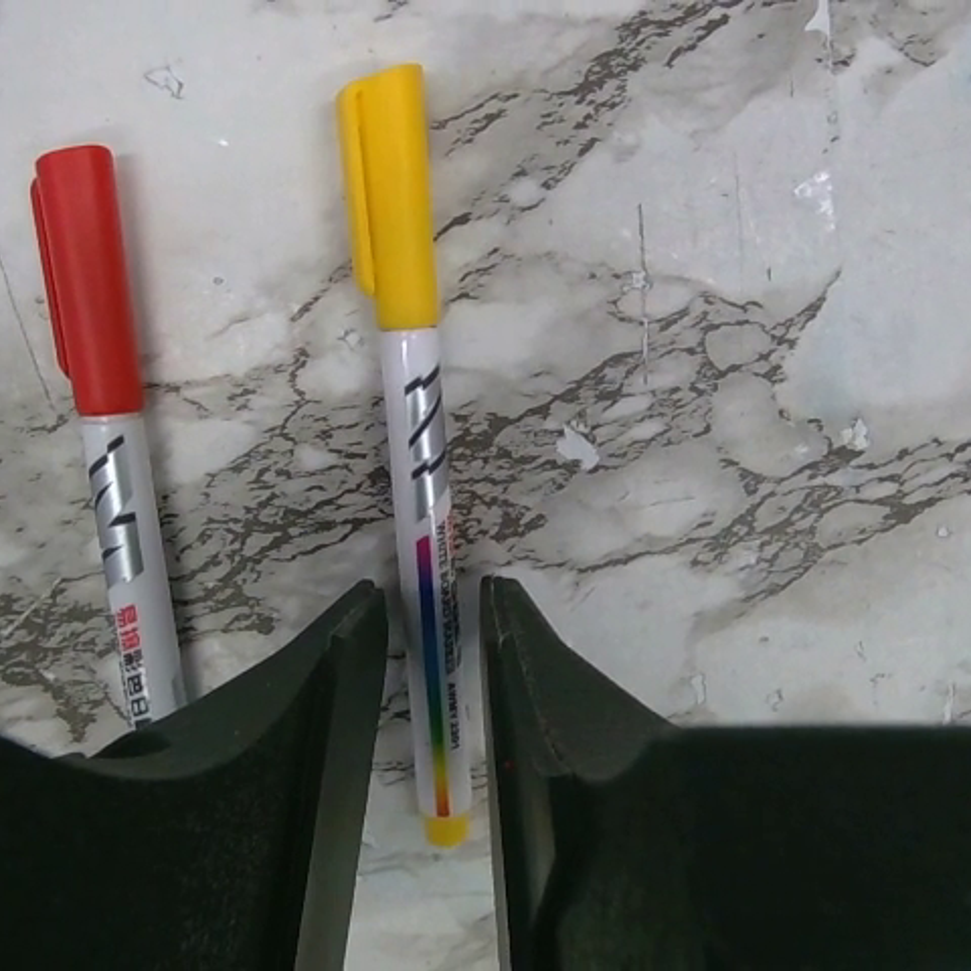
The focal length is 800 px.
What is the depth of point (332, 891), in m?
0.10
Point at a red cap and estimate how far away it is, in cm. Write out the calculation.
Position in the image: (71, 191)
Endpoints: (68, 147), (101, 414)
Size in pixels = √((101 − 68)² + (414 − 147)²) = 269 px
True size ≈ 4.1 cm
Distance from the camera = focal length × true size ÷ size in pixels = 800 × 4.1 ÷ 269 = 12.2 cm
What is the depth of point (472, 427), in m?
0.15
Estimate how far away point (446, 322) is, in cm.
14.2
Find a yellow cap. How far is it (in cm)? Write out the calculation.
Position in the image: (383, 106)
Endpoints: (379, 73), (397, 329)
Size in pixels = √((397 − 379)² + (329 − 73)²) = 257 px
True size ≈ 3.9 cm
Distance from the camera = focal length × true size ÷ size in pixels = 800 × 3.9 ÷ 257 = 12.1 cm
